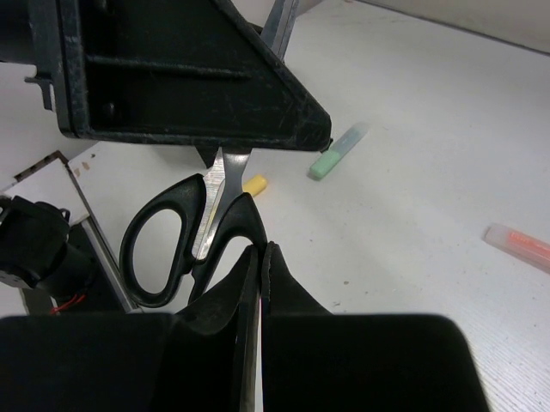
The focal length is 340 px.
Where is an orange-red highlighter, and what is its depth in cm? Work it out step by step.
Position in the image: (519, 245)
Endpoints: (515, 256), (526, 235)
Size in the image = sqrt((526 - 515)^2 + (256 - 235)^2) = 24 px
Actual size: about 2.6 cm
Depth = focal length * actual size / size in the image = 340 * 2.6 / 24 = 36.8 cm
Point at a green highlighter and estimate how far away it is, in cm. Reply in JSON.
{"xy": [338, 154], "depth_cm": 48.3}
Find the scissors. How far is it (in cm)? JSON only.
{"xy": [163, 245], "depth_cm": 47.6}
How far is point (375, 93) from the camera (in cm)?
56.0
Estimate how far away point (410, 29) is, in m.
0.645
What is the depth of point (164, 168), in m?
0.567
